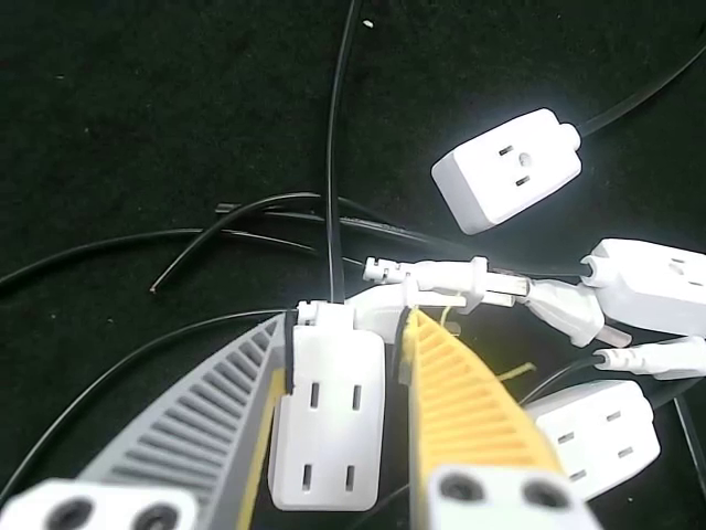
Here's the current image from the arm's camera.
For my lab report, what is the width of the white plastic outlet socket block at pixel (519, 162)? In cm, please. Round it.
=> 3 centimetres.
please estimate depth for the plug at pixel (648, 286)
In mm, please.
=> 171 millimetres.
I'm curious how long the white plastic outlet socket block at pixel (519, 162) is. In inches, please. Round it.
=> 2 inches.
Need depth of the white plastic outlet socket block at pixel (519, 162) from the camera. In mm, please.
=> 175 millimetres.
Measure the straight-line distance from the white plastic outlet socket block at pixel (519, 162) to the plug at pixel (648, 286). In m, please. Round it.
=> 0.06 metres.
